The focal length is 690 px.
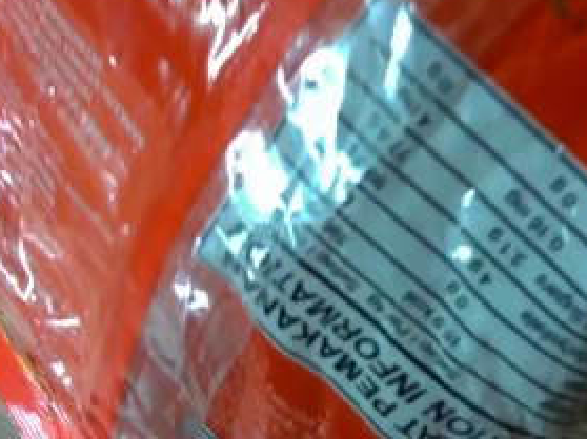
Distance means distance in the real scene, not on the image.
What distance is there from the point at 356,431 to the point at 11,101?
0.205 ft

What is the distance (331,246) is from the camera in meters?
0.06

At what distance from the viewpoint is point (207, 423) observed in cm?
8.5

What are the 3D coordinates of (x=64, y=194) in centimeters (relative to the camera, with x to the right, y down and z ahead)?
(-2.9, -0.3, 9.1)

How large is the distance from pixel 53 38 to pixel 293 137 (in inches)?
1.47

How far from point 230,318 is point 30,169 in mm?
40

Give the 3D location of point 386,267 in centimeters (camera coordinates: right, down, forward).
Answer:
(0.8, 0.4, 5.9)

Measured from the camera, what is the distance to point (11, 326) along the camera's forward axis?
11.6 cm

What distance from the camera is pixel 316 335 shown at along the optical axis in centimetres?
6.5

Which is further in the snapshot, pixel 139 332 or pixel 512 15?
pixel 139 332

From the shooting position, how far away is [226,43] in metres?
0.07

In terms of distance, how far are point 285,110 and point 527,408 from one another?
0.04 m

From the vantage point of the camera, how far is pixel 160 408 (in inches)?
3.55

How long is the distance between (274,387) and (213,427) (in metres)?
0.02

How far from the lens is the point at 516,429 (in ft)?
0.20

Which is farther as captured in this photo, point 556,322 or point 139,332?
point 139,332

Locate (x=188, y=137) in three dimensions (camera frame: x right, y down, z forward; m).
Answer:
(-0.010, -0.008, 0.072)

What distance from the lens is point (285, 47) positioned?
61 mm

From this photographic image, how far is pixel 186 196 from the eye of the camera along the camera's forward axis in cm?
7.4
